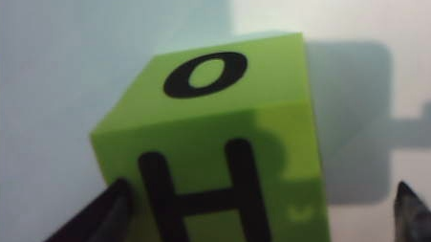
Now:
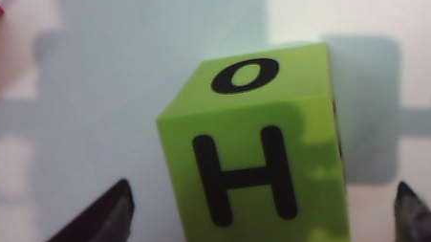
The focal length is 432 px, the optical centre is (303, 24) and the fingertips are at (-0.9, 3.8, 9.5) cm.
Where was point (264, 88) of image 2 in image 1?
[229, 90]
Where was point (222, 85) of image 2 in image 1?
[176, 87]
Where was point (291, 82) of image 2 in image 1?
[262, 83]
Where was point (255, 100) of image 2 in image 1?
[217, 107]
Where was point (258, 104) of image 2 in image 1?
[221, 112]
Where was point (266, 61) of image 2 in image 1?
[231, 56]
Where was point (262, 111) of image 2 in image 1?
[226, 120]
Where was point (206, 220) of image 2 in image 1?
out of view
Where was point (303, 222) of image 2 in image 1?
out of view
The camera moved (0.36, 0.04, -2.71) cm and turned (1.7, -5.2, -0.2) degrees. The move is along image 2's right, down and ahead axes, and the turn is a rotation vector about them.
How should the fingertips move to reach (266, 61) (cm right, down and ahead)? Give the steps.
In image 1: (231, 56)
Lens distortion: small
With the camera's turn undone = (231, 56) rotated by (-1.7, 5.2, 0.2) degrees = (271, 68)
Parallax in y = 68 − 61 = 7 px, too small to triangulate
Depth by eye ≈ 15.5 cm
Right of the camera = (x − centre x) × depth ÷ focal length = (266 − 303) × 15.5 ÷ 432 = -1.3 cm
Down from the camera = (y − centre y) × depth ÷ focal length = (61 − 24) × 15.5 ÷ 432 = 1.3 cm
From the fingertips = (right, down, depth) − fingertips = (-1.3, 1.3, 15.5) − (-0.9, 3.8, 9.5) = (-0.4, -2.5, 6.0) cm
Between the fingers? no
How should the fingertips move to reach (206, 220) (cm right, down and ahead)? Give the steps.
In image 1: out of view, so can't triangulate
Depth by eye ≈ 12.7 cm
Right of the camera = (x − centre x) × depth ÷ focal length = (206 − 303) × 12.7 ÷ 432 = -2.9 cm
Down from the camera = (y − centre y) × depth ÷ focal length = (220 − 24) × 12.7 ÷ 432 = 5.8 cm
From the fingertips = (right, down, depth) − fingertips = (-2.9, 5.8, 12.7) − (-0.9, 3.8, 9.5) = (-2.0, 2.0, 3.2) cm
Between the fingers? no
